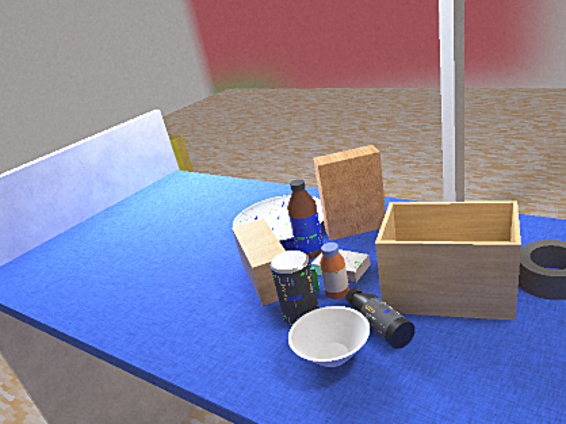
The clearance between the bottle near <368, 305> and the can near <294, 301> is 5.0 centimeters.
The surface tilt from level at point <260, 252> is 0°.
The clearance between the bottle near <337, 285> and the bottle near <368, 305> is 3.5 centimeters.
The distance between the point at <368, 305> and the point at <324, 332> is 8.6 centimeters.
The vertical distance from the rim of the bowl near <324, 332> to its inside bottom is 4.6 centimeters.
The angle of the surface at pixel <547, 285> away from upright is 0°.
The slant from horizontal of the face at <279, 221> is 0°.
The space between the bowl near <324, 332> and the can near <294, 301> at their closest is 2.5 centimeters.
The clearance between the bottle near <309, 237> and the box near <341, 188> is 2.5 centimeters.
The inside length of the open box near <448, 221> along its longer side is 20.2 centimeters.
